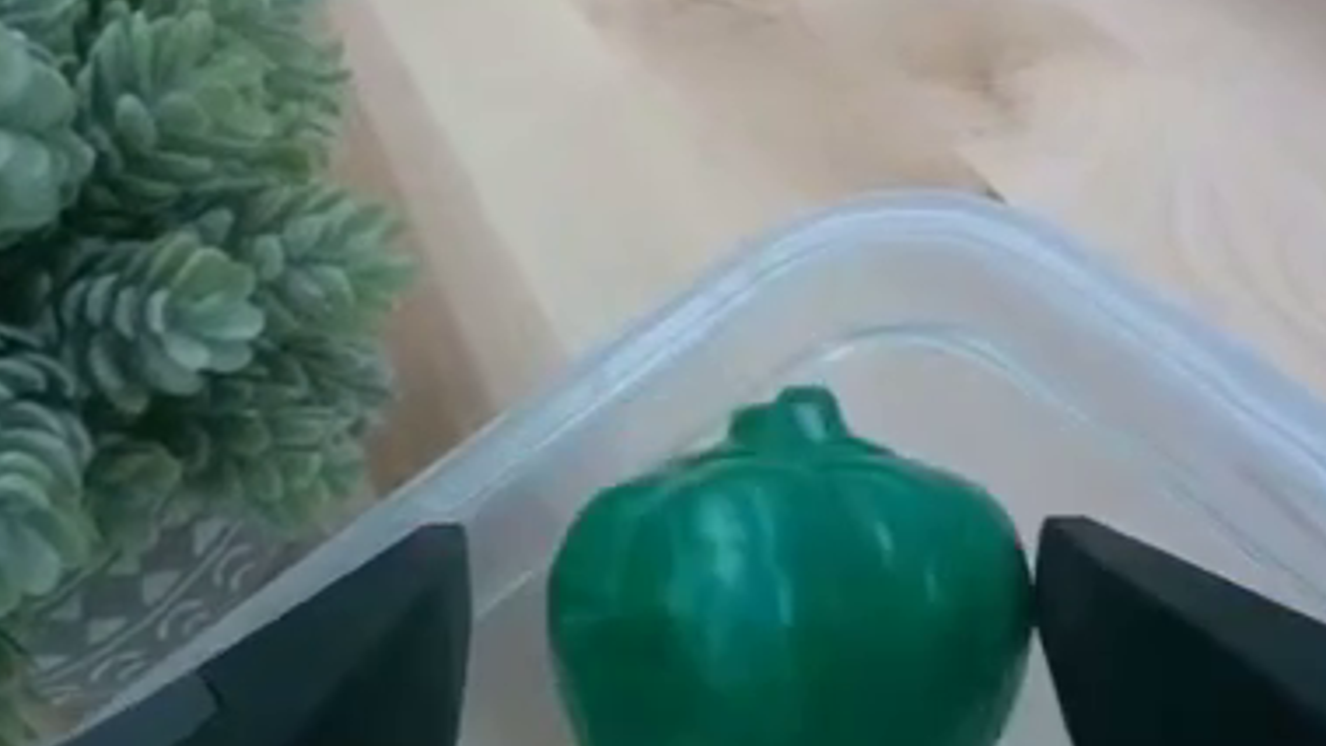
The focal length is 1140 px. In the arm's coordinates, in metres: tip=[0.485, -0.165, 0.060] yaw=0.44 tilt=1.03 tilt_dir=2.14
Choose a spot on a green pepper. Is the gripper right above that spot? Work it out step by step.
Green pepper: pixel (788, 632)
Where the gripper would land: (757, 560)
Gap right in the image ≈ 0.003 m
Gap up in the image ≈ -0.012 m
Image right, in the arm's axes = (cos(yaw), sin(yaw)) = (cos(0.44), sin(0.44)) = (0.905, 0.426)
Image up, in the arm's axes = (-sin(yaw), cos(yaw)) = (-0.426, 0.905)
Move = gap right * image right + gap up * image up = 0.003 * (0.905, 0.426) + (-0.012) * (-0.426, 0.905) = (0.008, -0.010) m
New position = tip + move = (0.485, -0.165) + (0.008, -0.010) = (0.493, -0.175) m
Length of the move = sqrt(0.008^2 + (-0.010)^2) = 0.013 m
Lined up (within 0.02 m)? 0.013 < 0.02, so yes
